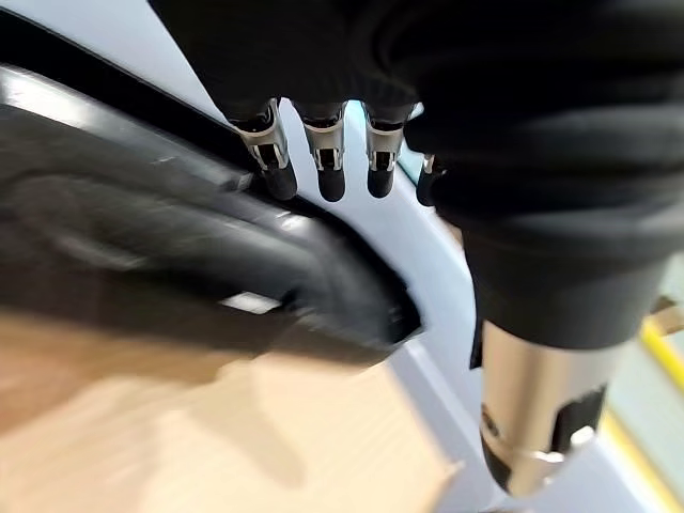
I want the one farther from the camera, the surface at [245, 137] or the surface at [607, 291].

The surface at [245, 137].

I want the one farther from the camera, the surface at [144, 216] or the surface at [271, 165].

The surface at [144, 216].

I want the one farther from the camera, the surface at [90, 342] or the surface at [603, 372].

The surface at [90, 342].

